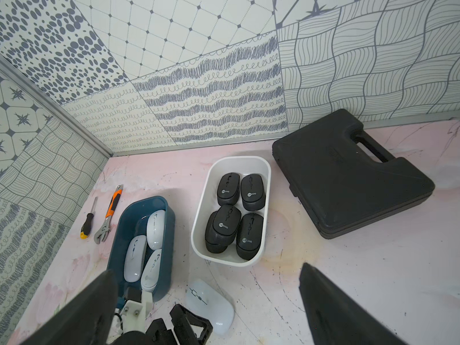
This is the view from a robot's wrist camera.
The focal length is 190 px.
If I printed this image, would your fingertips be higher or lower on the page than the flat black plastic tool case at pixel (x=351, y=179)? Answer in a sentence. In the image, the fingertips appear lower than the flat black plastic tool case at pixel (x=351, y=179).
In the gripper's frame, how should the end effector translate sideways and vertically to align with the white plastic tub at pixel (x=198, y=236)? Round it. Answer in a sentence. To center the white plastic tub at pixel (x=198, y=236) on the tool axis, the gripper moves 0.02 meters left and 0.25 meters down.
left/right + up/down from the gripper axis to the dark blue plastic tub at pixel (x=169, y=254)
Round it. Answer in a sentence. To center the dark blue plastic tub at pixel (x=169, y=254) on the tool axis, the gripper moves 0.09 meters left and 0.30 meters down.
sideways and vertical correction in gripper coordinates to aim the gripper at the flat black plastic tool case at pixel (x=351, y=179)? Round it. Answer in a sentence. Aligning the claw with the flat black plastic tool case at pixel (x=351, y=179) in the tool frame takes 0.27 meters right and 0.09 meters down.
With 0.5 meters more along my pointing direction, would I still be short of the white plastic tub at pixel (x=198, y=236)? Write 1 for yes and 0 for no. 0
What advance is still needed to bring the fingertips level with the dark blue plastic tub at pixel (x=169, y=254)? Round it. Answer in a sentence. The gripper's remaining advance to be level with the dark blue plastic tub at pixel (x=169, y=254) is 0.28 meters.
